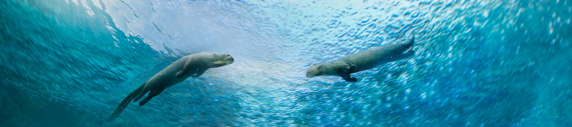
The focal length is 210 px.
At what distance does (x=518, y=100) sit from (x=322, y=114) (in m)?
13.1

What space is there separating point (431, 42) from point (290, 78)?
5.43 m

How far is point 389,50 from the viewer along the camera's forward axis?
5906mm

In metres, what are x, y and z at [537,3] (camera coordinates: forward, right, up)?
(6.64, 7.79, 1.87)

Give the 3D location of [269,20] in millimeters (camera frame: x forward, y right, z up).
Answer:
(6047, -454, 1206)

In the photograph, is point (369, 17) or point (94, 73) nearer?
point (369, 17)

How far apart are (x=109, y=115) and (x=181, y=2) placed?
20.4 m

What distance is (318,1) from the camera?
5488 mm

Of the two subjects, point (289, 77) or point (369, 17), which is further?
point (289, 77)

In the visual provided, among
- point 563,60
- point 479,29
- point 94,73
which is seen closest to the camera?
point 479,29

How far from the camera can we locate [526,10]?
687 cm

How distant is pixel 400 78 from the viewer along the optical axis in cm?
987

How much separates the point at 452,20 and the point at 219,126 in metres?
17.6

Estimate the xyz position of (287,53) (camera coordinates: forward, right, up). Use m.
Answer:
(7.40, 0.04, 0.33)

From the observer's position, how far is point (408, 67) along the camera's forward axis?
358 inches

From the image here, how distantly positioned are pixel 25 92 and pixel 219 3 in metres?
21.3

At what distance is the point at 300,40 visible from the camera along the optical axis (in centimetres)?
673

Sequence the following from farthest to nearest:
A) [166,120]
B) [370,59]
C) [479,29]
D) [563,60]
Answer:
[166,120], [563,60], [479,29], [370,59]

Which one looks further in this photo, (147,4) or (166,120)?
(166,120)

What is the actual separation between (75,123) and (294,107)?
947 inches

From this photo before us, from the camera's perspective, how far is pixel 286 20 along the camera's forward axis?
6.00m

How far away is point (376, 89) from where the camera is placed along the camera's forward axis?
35.1ft

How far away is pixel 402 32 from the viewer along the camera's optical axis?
254 inches
